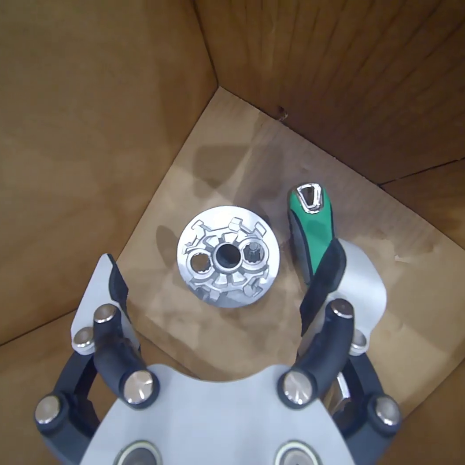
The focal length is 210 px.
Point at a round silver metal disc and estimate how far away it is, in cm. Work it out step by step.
Position in the image: (229, 256)
Edge pixels: (192, 220), (265, 293)
Size in the image = √((265 - 192)² + (293 - 220)²) = 103 px
Real size ≈ 5.9 cm
Distance from the camera = focal length · real size / size in the image = 210 · 5.9 / 103 = 12.0 cm
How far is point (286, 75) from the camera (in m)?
0.109
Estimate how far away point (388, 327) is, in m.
0.171
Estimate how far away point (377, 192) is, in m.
0.157
